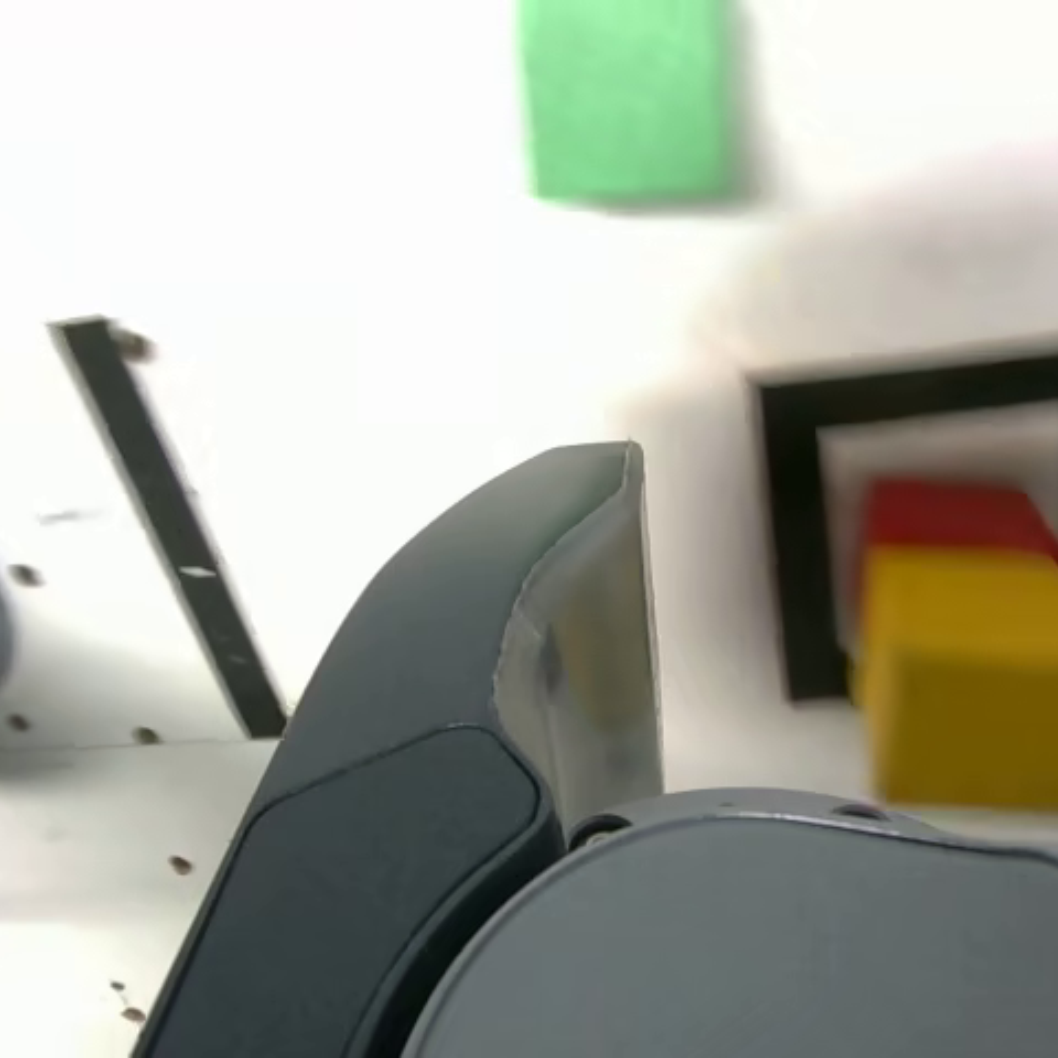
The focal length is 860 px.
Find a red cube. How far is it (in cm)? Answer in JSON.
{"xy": [955, 519], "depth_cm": 21.0}
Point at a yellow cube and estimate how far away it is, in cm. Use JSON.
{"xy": [977, 677], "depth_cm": 16.5}
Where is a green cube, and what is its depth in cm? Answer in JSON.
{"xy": [624, 95], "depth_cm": 16.0}
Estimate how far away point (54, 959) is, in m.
0.383
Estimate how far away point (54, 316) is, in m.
0.238
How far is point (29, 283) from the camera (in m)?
0.234
